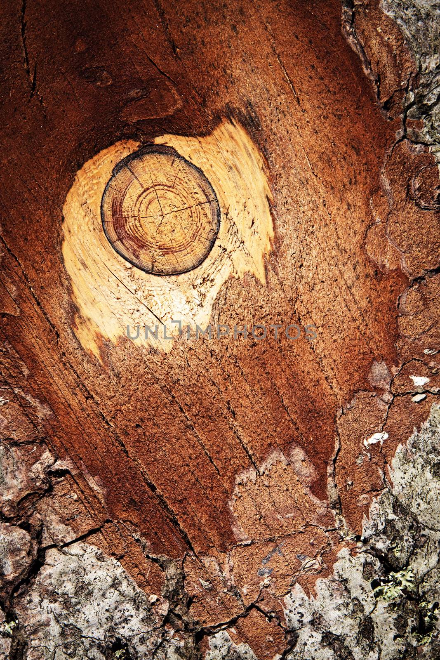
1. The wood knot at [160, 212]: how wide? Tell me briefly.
About 1.1 inches across.
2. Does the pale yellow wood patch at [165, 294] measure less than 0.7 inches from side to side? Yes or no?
no
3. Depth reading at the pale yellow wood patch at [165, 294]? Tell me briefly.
3.9 inches, roughly.
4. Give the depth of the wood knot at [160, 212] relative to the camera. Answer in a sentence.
The camera is 3.7 inches from the wood knot at [160, 212].
